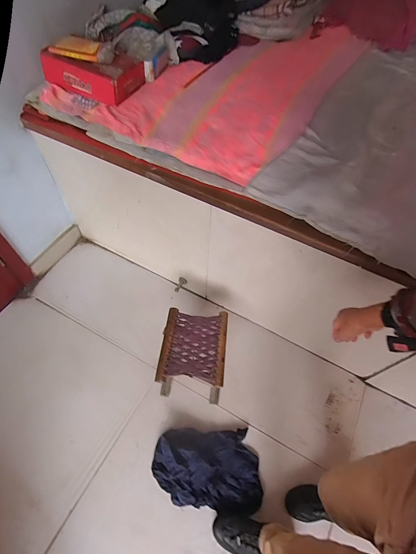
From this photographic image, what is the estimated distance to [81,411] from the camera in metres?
1.228

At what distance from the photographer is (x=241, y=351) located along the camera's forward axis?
1350 mm

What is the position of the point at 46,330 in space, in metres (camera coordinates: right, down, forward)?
(-0.750, 0.249, 1.395)

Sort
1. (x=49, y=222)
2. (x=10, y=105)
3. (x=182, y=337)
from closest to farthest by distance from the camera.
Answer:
(x=182, y=337), (x=10, y=105), (x=49, y=222)

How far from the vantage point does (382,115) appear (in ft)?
3.825

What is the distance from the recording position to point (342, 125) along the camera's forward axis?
1328 mm

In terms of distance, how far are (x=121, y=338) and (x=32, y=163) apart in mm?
887

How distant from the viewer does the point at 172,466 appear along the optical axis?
3.383 ft

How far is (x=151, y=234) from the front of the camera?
1301 millimetres

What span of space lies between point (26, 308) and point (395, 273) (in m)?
1.497

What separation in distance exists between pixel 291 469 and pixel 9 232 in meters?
1.555

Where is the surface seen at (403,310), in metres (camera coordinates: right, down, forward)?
(0.312, 0.053, 0.479)

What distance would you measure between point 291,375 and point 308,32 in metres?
1.889

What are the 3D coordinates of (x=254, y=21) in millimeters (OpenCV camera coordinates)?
(234, -1292, 1508)

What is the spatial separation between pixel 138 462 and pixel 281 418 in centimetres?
55.9

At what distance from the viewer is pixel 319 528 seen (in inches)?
36.74

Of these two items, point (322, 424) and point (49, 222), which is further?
point (49, 222)

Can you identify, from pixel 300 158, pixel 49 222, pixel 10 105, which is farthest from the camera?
pixel 49 222

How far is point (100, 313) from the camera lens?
144.3 cm

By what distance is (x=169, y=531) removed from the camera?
3.227 feet

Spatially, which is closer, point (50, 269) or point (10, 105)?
point (10, 105)

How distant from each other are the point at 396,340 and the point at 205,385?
876mm

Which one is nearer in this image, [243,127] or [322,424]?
[243,127]
